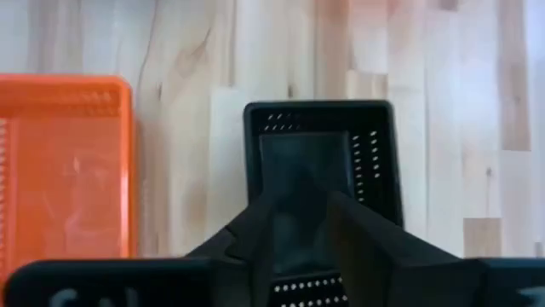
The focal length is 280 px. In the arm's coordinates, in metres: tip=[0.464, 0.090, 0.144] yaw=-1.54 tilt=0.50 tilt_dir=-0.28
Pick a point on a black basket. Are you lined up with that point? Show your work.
Black basket: at (339, 132)
Where the gripper would land: (261, 197)
Gap right in the picture ≈ 0.071 m
Gap up in the picture ≈ 0.060 m
Picture right, in the arm's axes = (cos(yaw), sin(yaw)) = (cos(-1.54), sin(-1.54)) = (0.031, -1.000)
Picture up, in the arm's axes = (-sin(yaw), cos(yaw)) = (1.000, 0.031)
Move = gap right × picture right + gap up × picture up = 0.071 × (0.031, -1.000) + 0.060 × (1.000, 0.031) = (0.062, -0.069) m
Target = tip + move = (0.464, 0.090) + (0.062, -0.069) = (0.526, 0.021) m
Distance to move = √(0.062² + (-0.069)²) = 0.093 m
Lined up (within 0.02 m)? 0.093 ≥ 0.02, so no
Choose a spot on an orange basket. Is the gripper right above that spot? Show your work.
Orange basket: at (69, 212)
Where the gripper would land: (261, 197)
Gap right in the picture ≈ -0.153 m
Gap up in the picture ≈ -0.011 m
Picture right, in the arm's axes = (cos(yaw), sin(yaw)) = (cos(-1.54), sin(-1.54)) = (0.031, -1.000)
Picture up, in the arm's axes = (-sin(yaw), cos(yaw)) = (1.000, 0.031)
Move = gap right × picture right + gap up × picture up = -0.153 × (0.031, -1.000) + (-0.011) × (1.000, 0.031) = (-0.016, 0.153) m
Target = tip + move = (0.464, 0.090) + (-0.016, 0.153) = (0.448, 0.243) m
Distance to move = √((-0.016)² + 0.153²) = 0.154 m
Lined up (within 0.02 m)? 0.154 ≥ 0.02, so no
